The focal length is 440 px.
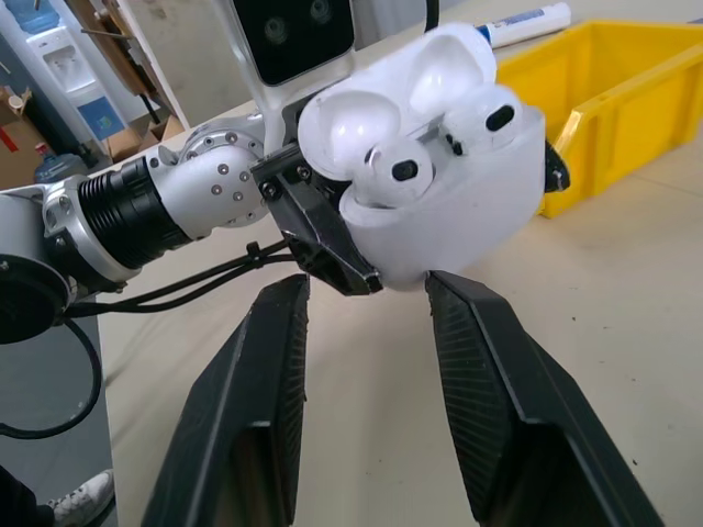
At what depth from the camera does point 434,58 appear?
0.338 feet

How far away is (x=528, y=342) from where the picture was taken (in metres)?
0.07

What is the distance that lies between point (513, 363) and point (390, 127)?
64 mm

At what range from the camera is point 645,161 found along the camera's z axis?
1.053 feet

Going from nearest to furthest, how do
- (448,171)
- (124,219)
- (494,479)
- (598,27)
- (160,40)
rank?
(494,479) → (448,171) → (124,219) → (598,27) → (160,40)

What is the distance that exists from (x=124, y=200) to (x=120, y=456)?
5.98 inches

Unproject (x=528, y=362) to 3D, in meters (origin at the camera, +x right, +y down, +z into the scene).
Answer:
(0.027, 0.015, 0.064)

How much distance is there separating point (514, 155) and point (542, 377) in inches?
2.15

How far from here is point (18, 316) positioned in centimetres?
22.5

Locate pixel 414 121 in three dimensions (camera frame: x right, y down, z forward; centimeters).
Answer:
(1.7, -3.4, 10.4)

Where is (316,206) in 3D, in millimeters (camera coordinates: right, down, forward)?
(-9, -17, 137)

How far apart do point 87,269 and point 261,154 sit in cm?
11.3

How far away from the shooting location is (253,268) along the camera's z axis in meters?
0.30

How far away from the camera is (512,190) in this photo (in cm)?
10.2

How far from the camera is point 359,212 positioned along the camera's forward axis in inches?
4.29

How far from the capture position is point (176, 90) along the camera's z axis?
115.6 cm

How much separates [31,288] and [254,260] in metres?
0.13

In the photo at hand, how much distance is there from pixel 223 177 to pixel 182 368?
144 mm

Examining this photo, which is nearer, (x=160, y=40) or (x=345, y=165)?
(x=345, y=165)

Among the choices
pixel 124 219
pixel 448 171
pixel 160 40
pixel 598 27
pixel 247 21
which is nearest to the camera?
pixel 448 171

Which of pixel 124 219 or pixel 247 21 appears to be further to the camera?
pixel 124 219

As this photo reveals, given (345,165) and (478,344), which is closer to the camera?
(478,344)

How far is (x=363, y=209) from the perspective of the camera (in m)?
0.11
